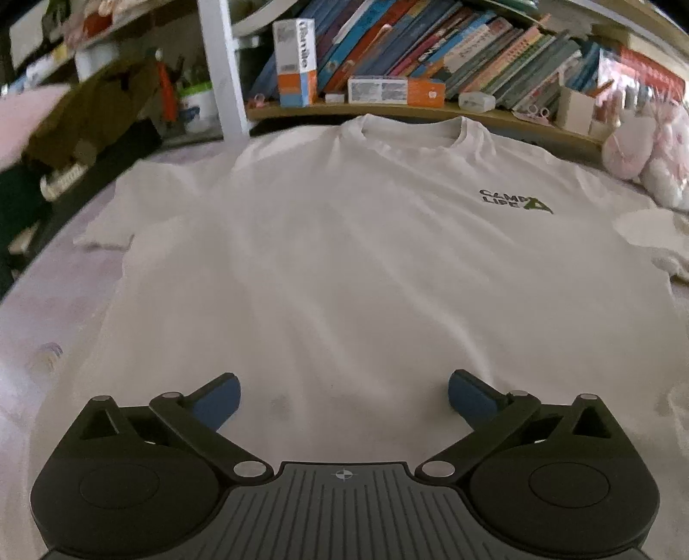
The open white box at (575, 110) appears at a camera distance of 353 millimetres.
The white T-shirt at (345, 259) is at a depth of 218 millimetres.
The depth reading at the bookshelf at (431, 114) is 406 millimetres.
